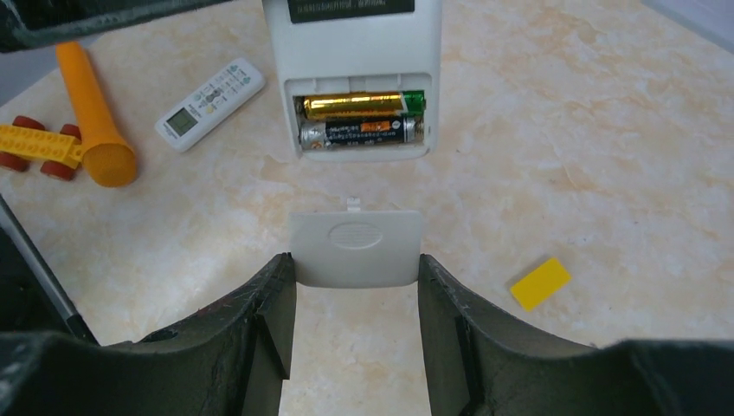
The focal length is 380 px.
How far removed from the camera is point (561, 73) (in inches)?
16.78

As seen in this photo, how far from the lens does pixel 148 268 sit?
0.39 metres

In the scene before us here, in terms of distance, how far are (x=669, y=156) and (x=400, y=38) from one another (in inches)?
16.13

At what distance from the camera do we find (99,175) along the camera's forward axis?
15.43 inches

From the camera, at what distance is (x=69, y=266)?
393 mm

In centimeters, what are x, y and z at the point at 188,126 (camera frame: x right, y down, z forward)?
(-19.9, -9.4, 41.4)

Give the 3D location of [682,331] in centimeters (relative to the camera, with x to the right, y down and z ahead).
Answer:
(28.2, 10.8, 33.1)

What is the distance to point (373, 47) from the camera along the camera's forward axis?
113 mm

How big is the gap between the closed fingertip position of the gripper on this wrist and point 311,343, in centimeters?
23.2

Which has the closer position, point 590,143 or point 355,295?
point 355,295

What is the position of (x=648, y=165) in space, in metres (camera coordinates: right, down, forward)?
(0.291, -0.046, 0.383)

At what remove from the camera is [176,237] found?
0.40 m

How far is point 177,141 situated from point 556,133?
41.5cm

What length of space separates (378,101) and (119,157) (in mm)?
382

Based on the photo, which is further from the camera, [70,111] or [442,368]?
[70,111]

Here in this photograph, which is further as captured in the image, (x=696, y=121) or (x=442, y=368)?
(x=696, y=121)

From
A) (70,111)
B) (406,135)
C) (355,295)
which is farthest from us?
(70,111)

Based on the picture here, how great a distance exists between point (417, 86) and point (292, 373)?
305mm

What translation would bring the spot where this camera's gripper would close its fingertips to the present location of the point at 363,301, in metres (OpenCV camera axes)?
(0.000, 0.066, 0.211)

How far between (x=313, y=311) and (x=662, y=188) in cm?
37.0

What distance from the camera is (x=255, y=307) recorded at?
3.61 inches

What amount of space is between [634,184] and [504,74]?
0.18 metres

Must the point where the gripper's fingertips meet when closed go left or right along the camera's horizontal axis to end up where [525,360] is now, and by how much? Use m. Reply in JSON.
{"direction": "right", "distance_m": 0.024}

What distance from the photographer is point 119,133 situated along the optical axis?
44.1cm

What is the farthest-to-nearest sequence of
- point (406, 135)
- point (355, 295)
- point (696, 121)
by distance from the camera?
point (696, 121) → point (355, 295) → point (406, 135)

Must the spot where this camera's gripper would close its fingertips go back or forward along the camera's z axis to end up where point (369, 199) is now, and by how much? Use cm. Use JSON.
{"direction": "forward", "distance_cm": 24.4}

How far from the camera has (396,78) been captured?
119 mm
